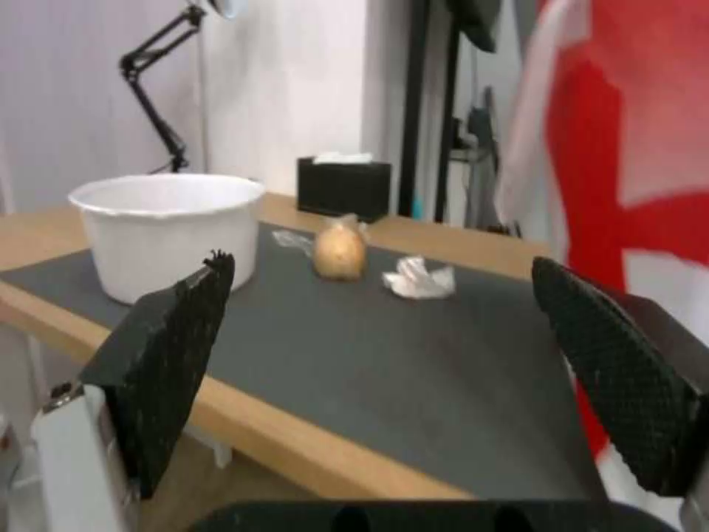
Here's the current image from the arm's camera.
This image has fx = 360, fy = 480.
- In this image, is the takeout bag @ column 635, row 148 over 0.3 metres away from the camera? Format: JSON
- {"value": false}
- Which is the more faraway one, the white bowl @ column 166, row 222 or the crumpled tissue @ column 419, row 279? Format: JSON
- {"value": "crumpled tissue"}
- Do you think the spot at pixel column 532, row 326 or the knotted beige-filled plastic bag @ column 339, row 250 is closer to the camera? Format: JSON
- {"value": "spot at pixel column 532, row 326"}
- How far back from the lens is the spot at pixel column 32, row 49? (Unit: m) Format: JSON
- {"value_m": 1.055}
